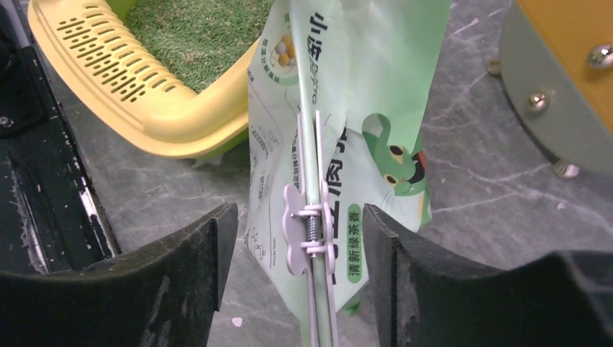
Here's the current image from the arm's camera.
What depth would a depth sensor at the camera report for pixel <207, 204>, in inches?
13.7 inches
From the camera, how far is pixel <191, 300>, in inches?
3.8 inches
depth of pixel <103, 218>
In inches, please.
13.3 inches
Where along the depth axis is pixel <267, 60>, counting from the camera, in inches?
9.2 inches
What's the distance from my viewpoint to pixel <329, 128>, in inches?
8.7 inches
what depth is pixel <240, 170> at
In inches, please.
14.2 inches
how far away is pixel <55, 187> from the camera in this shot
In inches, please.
13.6 inches
